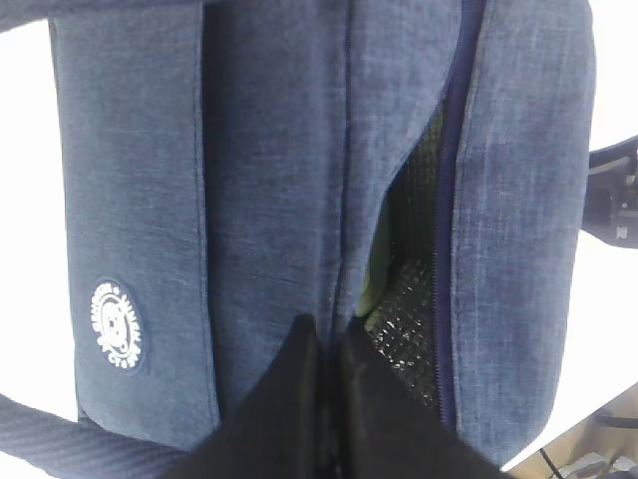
Operator: Distance from camera: which is greater, the point at [470, 59] or the point at [77, 229]?
Robot: The point at [77, 229]
Operator: Distance from camera: which is greater, the point at [605, 343] or the point at [105, 216]?
Robot: The point at [605, 343]
Operator: Distance from camera: which is greater, the point at [25, 308] or the point at [485, 322]?
Robot: The point at [25, 308]
Operator: How far is the point at [295, 392] from where the picture was taken? No need to be exact.
Robot: 83mm
